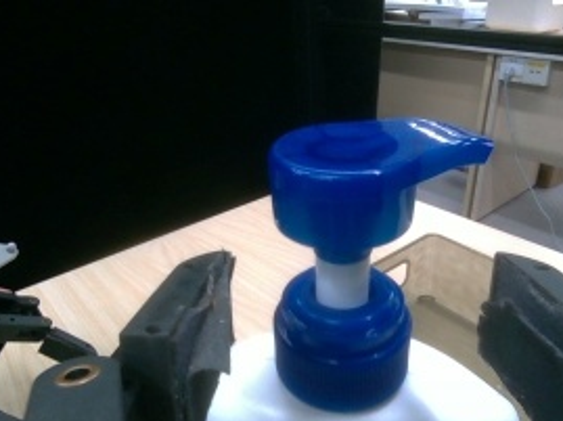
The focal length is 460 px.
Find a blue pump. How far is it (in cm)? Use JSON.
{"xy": [346, 166], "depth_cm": 8.6}
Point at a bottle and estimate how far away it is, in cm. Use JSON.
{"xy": [352, 417], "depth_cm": 11.8}
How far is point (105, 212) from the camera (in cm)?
131.7
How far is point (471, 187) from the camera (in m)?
1.76
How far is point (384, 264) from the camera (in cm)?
41.2
